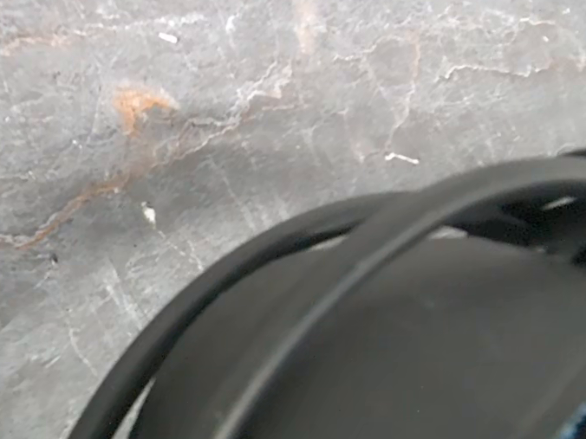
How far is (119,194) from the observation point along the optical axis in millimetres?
149

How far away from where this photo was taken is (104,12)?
16.3 centimetres

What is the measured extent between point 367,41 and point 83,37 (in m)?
0.110

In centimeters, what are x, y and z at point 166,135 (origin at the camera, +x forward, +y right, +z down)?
(16.4, -3.6, -2.2)

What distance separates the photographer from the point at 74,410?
0.411ft

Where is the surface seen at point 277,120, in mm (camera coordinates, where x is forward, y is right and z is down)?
(193, -7, -28)

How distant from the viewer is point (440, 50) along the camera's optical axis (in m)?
0.256

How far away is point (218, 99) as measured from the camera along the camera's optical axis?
180 mm

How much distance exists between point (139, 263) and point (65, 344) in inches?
1.15

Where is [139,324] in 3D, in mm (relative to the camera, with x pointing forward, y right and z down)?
(142, -39, 25)

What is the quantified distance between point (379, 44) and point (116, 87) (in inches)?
4.30

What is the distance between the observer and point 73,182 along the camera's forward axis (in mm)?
142

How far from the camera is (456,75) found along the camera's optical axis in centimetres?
25.7

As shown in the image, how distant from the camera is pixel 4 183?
0.130 m

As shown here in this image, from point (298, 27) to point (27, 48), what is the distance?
97 millimetres

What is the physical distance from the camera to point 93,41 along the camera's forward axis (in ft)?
0.517
